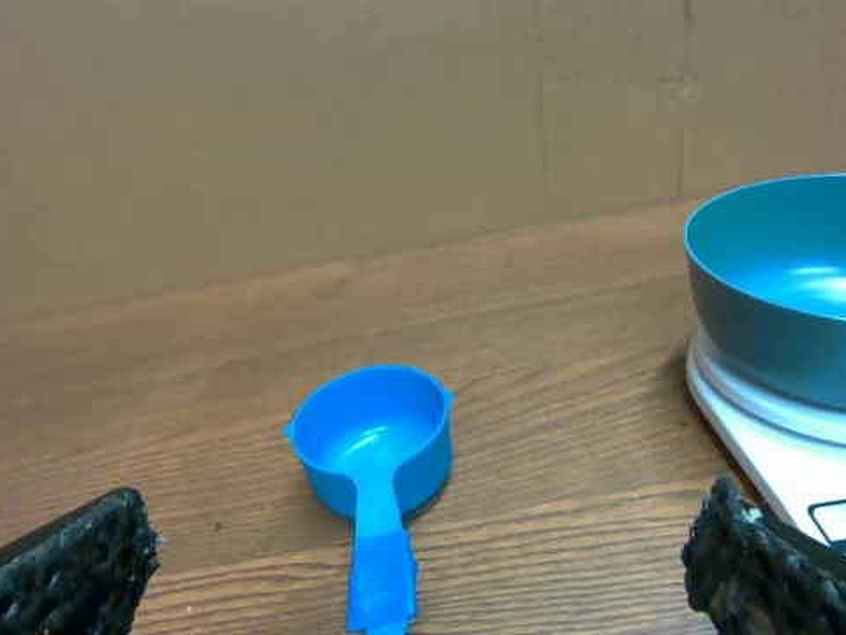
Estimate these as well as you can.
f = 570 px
How far do the arm's fingertips sit from the bright blue bowl at (843,258)? Give it in cm.
36.7 centimetres
The distance from the gripper fingertips to the small blue scoop at (369,429) is what? Give it in cm.
26.6 centimetres
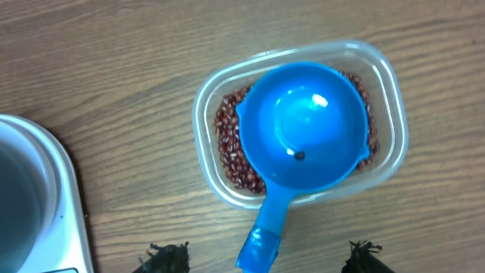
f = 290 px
How far do the arm's fingertips sit from the small blue scoop at (303,131)? Give it in cm.
14.8 centimetres
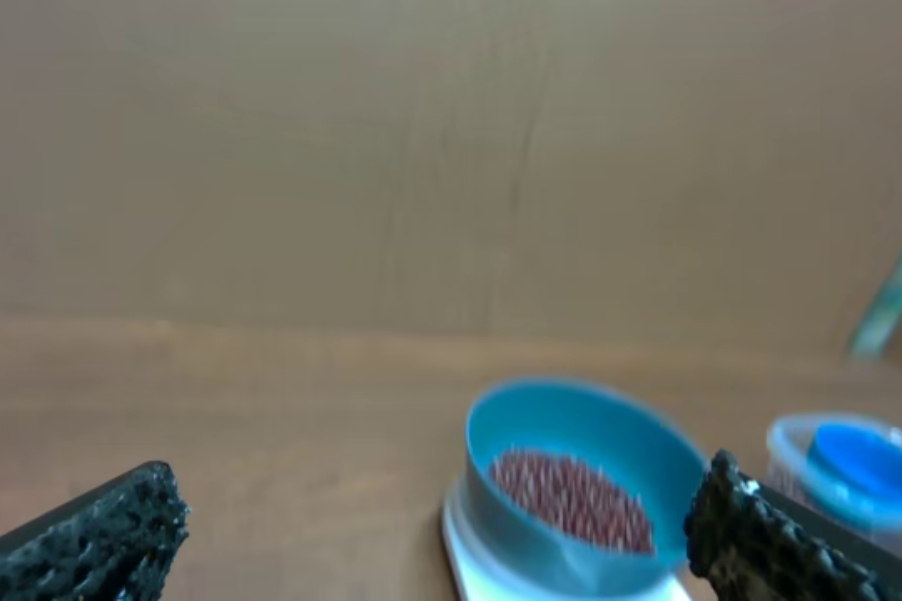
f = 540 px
How far do the arm's fingertips sit from the white scale at (473,565)? Give it in cm.
29.1 centimetres
